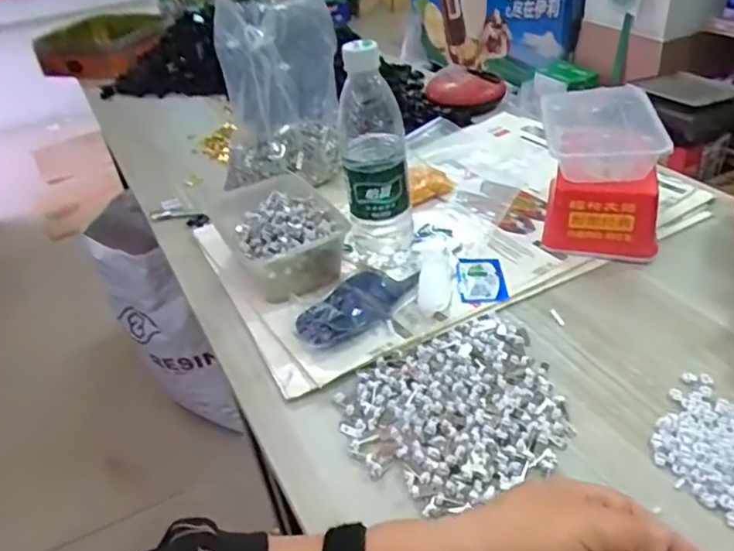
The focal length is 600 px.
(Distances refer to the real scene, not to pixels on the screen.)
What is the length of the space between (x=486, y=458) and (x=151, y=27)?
1.199m

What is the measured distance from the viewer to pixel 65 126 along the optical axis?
7.821 feet

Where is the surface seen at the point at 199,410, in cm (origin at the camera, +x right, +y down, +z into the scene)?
(-38.0, 30.5, 136.7)

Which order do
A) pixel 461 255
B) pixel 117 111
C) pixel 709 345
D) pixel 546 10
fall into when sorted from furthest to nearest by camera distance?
pixel 546 10 > pixel 117 111 > pixel 461 255 > pixel 709 345

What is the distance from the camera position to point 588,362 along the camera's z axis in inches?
20.11

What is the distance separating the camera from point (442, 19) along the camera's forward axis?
101.52 inches

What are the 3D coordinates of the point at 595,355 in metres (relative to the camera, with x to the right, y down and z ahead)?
(0.199, 0.069, 0.518)

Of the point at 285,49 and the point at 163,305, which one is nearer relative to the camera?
the point at 285,49

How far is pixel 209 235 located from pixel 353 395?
1.023ft

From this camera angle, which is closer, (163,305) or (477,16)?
(163,305)

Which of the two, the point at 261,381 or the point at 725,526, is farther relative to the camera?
the point at 261,381

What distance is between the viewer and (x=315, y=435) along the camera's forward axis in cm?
47.5

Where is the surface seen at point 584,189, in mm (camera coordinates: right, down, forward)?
(216, -86, 591)

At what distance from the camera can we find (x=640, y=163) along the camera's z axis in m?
0.584

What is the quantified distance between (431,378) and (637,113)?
1.249ft

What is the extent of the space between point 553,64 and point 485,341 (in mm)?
1862

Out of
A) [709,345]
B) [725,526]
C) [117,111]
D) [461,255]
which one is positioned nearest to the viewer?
[725,526]

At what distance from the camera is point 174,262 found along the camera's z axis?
0.669 metres

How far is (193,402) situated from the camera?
1339 mm

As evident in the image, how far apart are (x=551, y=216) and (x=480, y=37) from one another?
203.5 cm

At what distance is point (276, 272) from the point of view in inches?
22.73

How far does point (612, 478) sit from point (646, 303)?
0.205 meters

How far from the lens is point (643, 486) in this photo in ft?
1.364
